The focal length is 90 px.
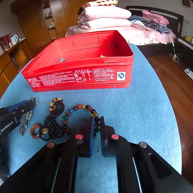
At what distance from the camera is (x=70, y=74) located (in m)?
0.158

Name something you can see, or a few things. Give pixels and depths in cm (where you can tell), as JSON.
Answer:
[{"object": "brown ring", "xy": [35, 130]}, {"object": "watch", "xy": [25, 123], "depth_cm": 14.1}, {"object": "necklace", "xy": [55, 118]}, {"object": "bracelet", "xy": [81, 107]}, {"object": "tin", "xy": [81, 77], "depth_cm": 16.2}]

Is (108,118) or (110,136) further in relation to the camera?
(108,118)

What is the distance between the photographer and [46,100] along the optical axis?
0.183 meters

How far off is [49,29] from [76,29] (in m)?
2.314

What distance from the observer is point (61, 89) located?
19.1cm

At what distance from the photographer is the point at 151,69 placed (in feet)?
0.683

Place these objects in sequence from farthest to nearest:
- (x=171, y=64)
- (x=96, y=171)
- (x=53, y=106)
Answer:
(x=171, y=64) → (x=53, y=106) → (x=96, y=171)

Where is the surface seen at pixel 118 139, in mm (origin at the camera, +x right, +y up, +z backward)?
(19, -36, -70)

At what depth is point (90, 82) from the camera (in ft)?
0.560

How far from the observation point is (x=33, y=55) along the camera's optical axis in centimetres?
186.8

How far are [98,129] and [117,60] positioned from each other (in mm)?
104

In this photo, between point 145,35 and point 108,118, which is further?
point 145,35

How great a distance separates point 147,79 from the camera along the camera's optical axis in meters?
0.184

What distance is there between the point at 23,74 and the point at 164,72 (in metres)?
1.350

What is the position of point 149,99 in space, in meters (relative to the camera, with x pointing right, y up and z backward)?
(0.099, -0.005, -0.151)

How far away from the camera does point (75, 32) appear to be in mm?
1202

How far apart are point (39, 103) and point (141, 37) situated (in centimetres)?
125.3
